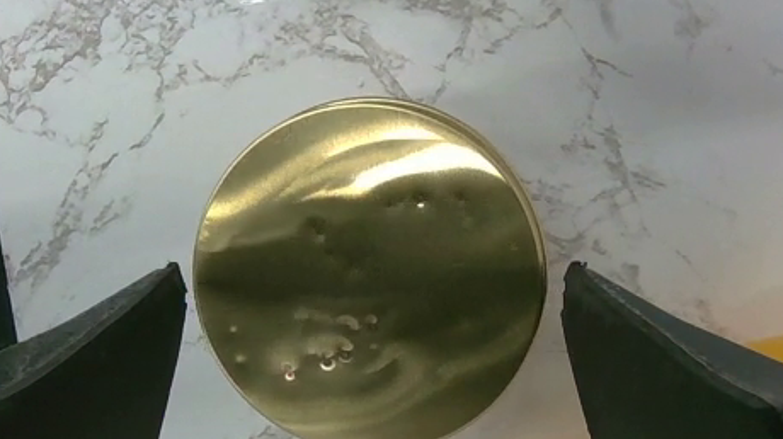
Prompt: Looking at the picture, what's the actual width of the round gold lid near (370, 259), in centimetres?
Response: 8.0 centimetres

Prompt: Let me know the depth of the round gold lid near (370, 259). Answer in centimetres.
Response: 14.7 centimetres

